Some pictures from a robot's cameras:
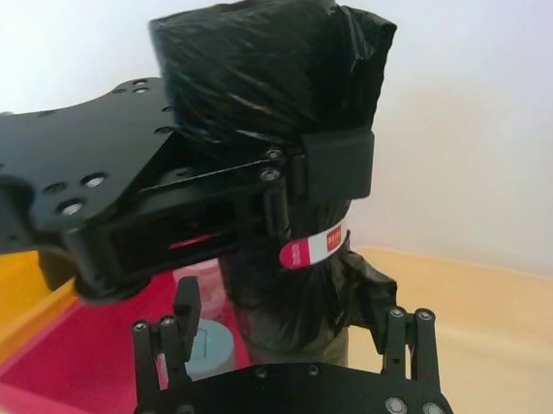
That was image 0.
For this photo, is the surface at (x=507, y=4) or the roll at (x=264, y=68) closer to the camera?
Measured from the camera, the closer of the surface at (x=507, y=4) and the roll at (x=264, y=68) is the roll at (x=264, y=68).
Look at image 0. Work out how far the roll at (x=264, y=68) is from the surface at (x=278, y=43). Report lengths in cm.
As the crow flies, the roll at (x=264, y=68) to the surface at (x=278, y=43) is 0.7cm.
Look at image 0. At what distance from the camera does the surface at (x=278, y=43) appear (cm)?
The camera sees the surface at (x=278, y=43) at a depth of 10.0cm.
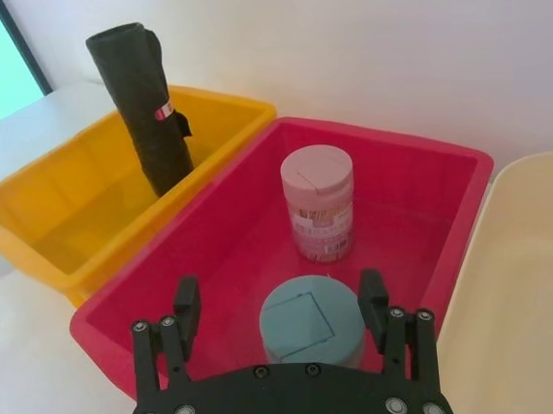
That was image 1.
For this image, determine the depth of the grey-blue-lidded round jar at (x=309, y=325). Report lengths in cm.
Relative to the camera, the grey-blue-lidded round jar at (x=309, y=325) sits at a depth of 16.9cm.
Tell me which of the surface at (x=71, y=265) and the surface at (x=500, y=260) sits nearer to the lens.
Between the surface at (x=71, y=265) and the surface at (x=500, y=260), the one that comes first in depth is the surface at (x=500, y=260).
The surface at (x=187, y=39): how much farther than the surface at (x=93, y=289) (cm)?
Measured from the camera, the surface at (x=187, y=39) sits behind the surface at (x=93, y=289) by 21.2cm.
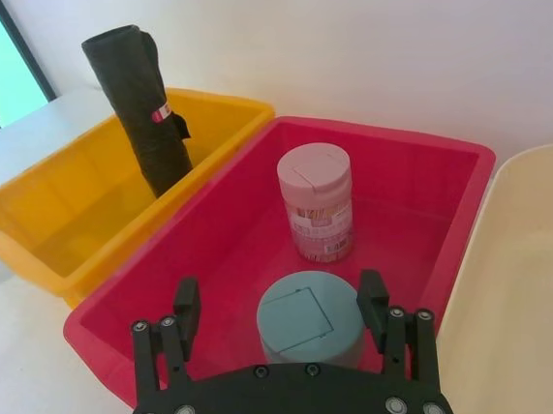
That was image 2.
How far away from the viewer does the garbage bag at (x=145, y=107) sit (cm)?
The garbage bag at (x=145, y=107) has a depth from the camera of 32.1cm.
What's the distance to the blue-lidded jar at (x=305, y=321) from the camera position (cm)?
The distance between the lens and the blue-lidded jar at (x=305, y=321) is 16.7cm.
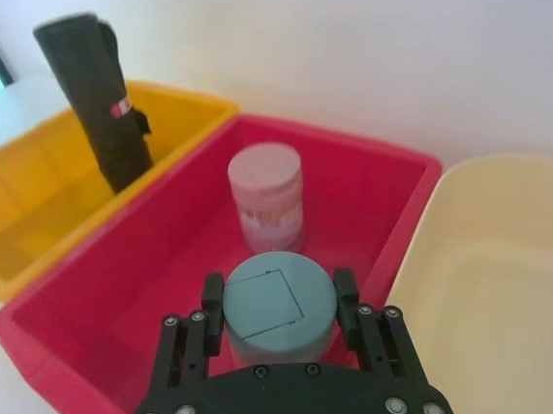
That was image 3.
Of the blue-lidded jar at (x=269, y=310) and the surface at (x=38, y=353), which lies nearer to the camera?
In this photo, of the blue-lidded jar at (x=269, y=310) and the surface at (x=38, y=353), the one closer to the camera is the blue-lidded jar at (x=269, y=310).
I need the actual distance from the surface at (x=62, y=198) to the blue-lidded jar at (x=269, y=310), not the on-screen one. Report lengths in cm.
The direct distance between the surface at (x=62, y=198) and the blue-lidded jar at (x=269, y=310) works out to 31.9cm.
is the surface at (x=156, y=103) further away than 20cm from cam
yes
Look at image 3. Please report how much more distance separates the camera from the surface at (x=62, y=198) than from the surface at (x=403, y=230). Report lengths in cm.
Measured from the camera, the surface at (x=62, y=198) sits behind the surface at (x=403, y=230) by 16.0cm.
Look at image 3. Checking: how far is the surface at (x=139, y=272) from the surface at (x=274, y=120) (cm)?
The distance separating the surface at (x=139, y=272) and the surface at (x=274, y=120) is roughly 16.4cm.
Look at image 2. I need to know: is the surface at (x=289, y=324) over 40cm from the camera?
no
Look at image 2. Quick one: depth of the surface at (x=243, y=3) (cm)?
The z-distance from the camera to the surface at (x=243, y=3) is 37.9cm.
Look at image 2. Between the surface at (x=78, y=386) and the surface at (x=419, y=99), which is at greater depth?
For the surface at (x=78, y=386) versus the surface at (x=419, y=99), the deeper object is the surface at (x=419, y=99).
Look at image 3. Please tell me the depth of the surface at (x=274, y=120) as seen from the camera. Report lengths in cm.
The distance between the lens and the surface at (x=274, y=120) is 32.4cm.
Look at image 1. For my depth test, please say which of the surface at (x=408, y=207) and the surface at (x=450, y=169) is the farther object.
From the camera's viewpoint, the farther of the surface at (x=408, y=207) and the surface at (x=450, y=169) is the surface at (x=408, y=207).
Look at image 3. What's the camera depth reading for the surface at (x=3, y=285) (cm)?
From where the picture was taken, the surface at (x=3, y=285) is about 22.2cm away.
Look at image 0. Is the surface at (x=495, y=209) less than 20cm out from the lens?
no
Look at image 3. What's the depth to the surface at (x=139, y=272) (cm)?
The camera sees the surface at (x=139, y=272) at a depth of 26.7cm.
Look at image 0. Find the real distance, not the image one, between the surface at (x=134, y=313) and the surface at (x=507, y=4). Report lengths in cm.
The surface at (x=134, y=313) and the surface at (x=507, y=4) are 43.5cm apart.
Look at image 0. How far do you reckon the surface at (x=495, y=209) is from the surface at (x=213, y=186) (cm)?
The Euclidean distance from the surface at (x=495, y=209) to the surface at (x=213, y=186) measures 37.9cm.
